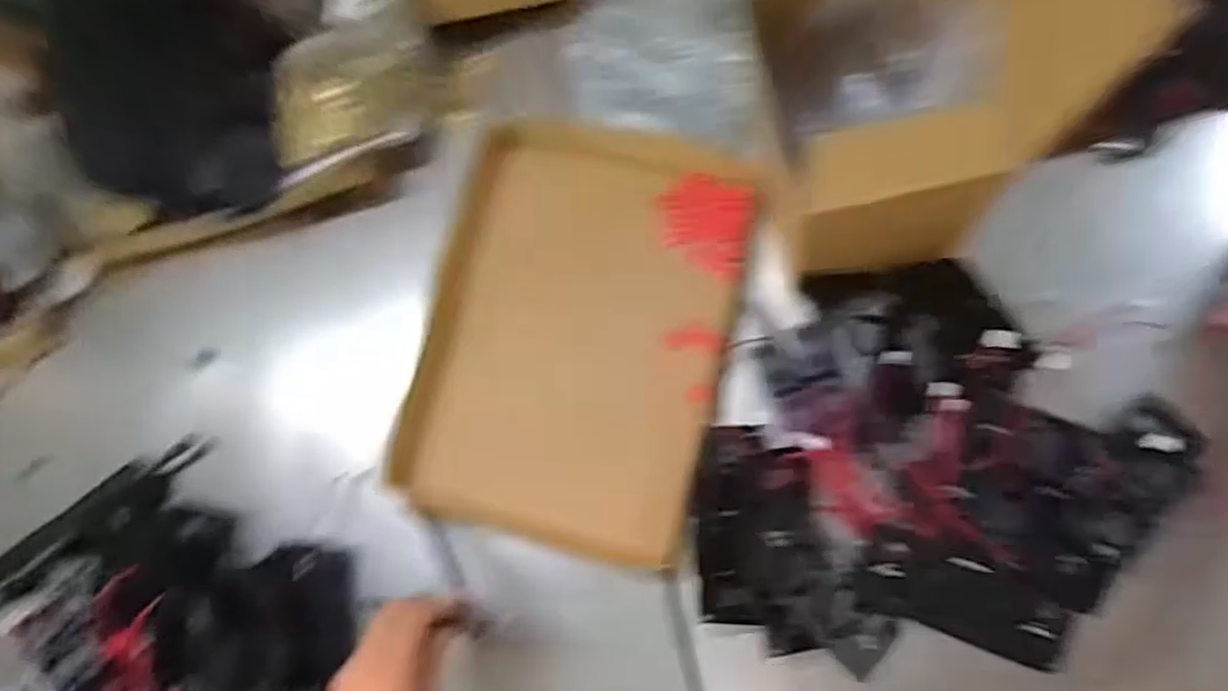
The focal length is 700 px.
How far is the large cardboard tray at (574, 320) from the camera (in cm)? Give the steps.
Opposite edges: (628, 134), (524, 539)
True span ≈ 32.6 cm
Span in the image = √((628 − 524)² + (539 − 134)²) = 418 px
Distance = focal length × true span ÷ span in the image = 700 × 32.6 ÷ 418 = 54.6 cm
